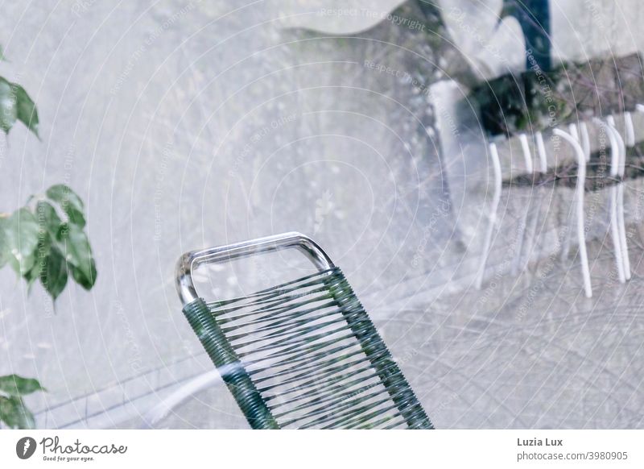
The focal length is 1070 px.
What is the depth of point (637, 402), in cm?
286.5
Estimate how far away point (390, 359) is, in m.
2.821
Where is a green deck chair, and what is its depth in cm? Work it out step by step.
Position in the image: (299, 346)
Opposite edges: (179, 262), (432, 426)
Apparent span = √((432 - 179)² + (426 - 262)²) = 302 px
True span ≈ 78.0 cm
Depth = focal length · true span / apparent span = 1070 · 78.0 / 302 = 276.4 cm
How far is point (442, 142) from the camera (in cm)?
282.3
